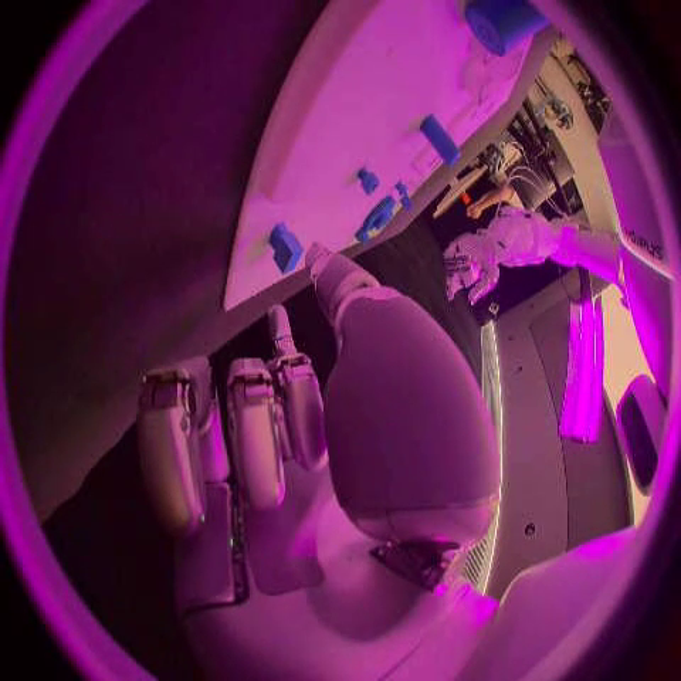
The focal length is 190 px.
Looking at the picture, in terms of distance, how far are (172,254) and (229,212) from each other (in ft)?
0.127

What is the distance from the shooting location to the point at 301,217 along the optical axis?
14.8 cm

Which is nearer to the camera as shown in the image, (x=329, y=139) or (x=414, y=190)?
(x=329, y=139)

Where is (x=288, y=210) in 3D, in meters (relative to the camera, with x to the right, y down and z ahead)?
(-0.034, -0.077, 0.127)

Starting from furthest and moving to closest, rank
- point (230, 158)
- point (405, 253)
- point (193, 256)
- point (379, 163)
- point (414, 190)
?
1. point (405, 253)
2. point (414, 190)
3. point (379, 163)
4. point (193, 256)
5. point (230, 158)

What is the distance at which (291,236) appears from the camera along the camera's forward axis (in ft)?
0.437

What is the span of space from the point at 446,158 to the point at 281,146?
131 mm

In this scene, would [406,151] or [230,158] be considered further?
[406,151]

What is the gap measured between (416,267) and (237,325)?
5.519 ft

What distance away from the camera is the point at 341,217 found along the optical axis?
0.677ft

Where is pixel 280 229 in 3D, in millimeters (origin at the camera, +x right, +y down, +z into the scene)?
(-41, -67, 130)

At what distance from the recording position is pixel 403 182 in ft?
0.794

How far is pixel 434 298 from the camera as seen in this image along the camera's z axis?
1.592m

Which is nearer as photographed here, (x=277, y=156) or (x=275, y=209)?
(x=277, y=156)

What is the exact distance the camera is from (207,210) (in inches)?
3.17

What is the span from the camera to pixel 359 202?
0.669ft

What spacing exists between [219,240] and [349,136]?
0.094 metres

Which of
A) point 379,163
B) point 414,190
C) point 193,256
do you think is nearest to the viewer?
point 193,256

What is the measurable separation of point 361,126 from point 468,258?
340 millimetres

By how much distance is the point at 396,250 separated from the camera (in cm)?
146.9

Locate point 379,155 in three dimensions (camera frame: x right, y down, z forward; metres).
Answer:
(0.035, -0.119, 0.123)

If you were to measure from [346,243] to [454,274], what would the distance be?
0.215 meters

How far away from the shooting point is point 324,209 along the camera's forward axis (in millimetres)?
163
